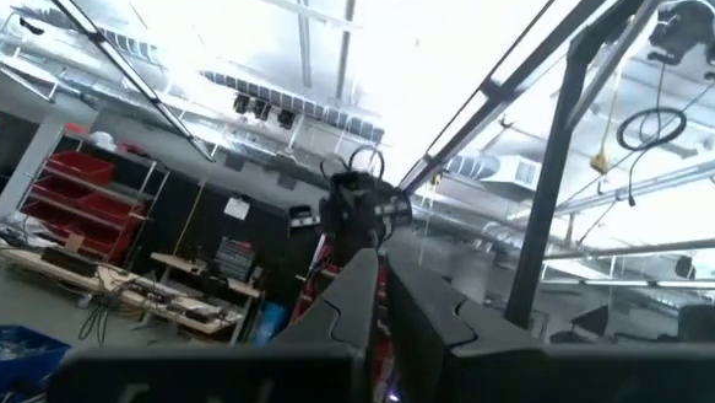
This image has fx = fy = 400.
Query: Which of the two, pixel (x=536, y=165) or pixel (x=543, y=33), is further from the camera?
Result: Pixel (x=536, y=165).
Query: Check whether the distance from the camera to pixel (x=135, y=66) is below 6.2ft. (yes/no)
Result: No.
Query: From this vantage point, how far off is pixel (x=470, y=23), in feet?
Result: 8.6ft.
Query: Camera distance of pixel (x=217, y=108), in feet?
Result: 15.5ft.
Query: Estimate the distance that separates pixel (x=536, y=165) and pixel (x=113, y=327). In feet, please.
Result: 14.4ft.
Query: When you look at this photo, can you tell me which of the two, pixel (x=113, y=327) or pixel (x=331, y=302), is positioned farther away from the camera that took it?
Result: Pixel (x=113, y=327).
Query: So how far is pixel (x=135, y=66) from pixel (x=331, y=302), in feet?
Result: 17.0ft.
